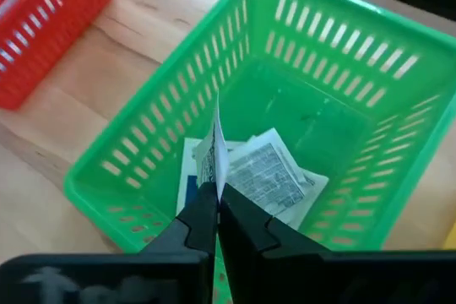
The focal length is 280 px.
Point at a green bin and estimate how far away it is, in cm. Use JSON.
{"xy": [328, 71], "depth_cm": 16.0}
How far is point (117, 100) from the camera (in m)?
0.190
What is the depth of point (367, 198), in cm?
11.4
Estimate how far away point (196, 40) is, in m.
0.132
